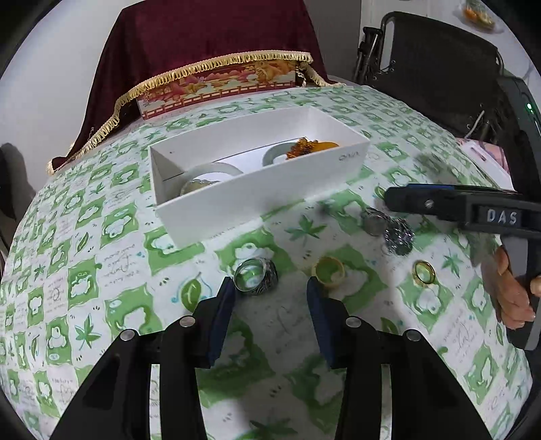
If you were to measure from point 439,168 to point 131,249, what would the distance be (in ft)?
1.266

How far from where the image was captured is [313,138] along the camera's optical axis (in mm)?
234

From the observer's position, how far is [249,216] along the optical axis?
15.9cm

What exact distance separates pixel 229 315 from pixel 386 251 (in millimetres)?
121

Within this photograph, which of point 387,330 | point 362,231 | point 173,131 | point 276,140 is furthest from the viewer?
point 173,131

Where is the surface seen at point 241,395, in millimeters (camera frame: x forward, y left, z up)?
(84, 15, -88)

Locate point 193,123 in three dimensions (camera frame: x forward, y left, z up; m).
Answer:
(0.289, 0.125, 0.173)

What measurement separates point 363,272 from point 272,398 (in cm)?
9.9

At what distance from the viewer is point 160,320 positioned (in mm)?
108

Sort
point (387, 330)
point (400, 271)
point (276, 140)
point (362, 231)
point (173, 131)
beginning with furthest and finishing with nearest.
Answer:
1. point (173, 131)
2. point (276, 140)
3. point (362, 231)
4. point (400, 271)
5. point (387, 330)

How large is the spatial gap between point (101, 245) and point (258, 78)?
488mm

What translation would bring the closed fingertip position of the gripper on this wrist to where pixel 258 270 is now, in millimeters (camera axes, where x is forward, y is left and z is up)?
(4, 8, 8)

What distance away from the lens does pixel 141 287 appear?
0.395 feet

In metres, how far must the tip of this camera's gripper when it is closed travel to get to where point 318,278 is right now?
0.031

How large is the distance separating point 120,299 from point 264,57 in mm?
528

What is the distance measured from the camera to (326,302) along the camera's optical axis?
0.298ft

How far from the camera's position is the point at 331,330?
0.073m

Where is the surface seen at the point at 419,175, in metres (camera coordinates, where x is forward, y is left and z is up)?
(0.206, -0.186, 0.068)

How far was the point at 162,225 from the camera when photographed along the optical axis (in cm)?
15.6

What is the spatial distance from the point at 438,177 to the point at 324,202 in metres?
0.188

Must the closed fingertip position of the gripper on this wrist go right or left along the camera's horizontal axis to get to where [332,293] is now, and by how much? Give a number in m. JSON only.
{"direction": "right", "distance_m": 0.039}

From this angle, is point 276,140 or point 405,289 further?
point 276,140

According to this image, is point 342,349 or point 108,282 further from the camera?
point 108,282

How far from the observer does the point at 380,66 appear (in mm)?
570

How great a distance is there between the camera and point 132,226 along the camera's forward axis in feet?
0.507

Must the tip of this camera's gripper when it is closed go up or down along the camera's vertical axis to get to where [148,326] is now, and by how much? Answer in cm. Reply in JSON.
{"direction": "down", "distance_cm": 2.6}

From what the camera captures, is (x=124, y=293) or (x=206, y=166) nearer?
(x=124, y=293)
